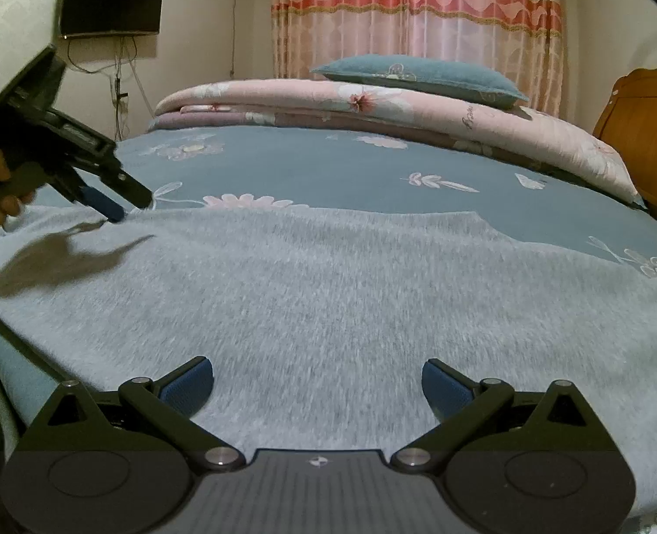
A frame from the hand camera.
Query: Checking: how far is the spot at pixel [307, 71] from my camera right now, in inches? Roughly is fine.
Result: 93
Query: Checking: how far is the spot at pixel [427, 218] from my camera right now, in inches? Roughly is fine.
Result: 11
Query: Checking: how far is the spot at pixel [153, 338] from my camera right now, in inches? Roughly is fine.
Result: 6
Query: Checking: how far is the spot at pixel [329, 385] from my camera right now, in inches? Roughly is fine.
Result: 5
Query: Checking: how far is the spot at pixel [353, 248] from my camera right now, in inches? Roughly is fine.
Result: 9
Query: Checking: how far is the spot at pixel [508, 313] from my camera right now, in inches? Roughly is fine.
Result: 7
